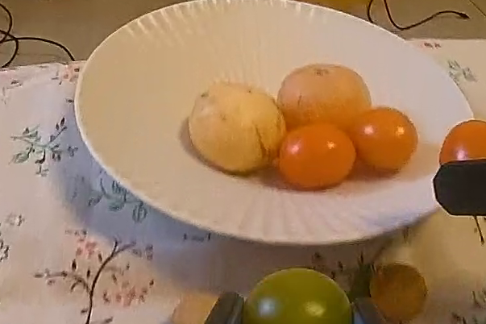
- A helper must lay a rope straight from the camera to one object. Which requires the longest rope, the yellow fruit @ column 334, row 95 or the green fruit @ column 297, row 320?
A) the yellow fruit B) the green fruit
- A
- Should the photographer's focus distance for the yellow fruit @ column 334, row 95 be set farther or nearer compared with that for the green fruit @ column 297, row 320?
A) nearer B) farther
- B
